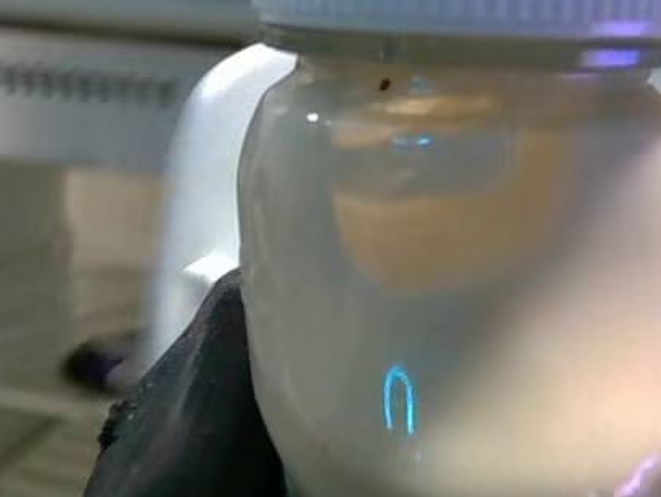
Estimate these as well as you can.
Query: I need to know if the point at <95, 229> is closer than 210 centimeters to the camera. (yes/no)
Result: yes
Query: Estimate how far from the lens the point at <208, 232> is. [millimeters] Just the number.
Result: 211
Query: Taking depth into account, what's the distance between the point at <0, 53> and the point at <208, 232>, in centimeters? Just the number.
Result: 34.1
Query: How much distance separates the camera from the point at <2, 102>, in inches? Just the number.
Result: 18.7
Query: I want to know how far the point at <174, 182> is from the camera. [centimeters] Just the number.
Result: 21.1
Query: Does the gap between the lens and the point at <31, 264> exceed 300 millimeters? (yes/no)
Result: yes
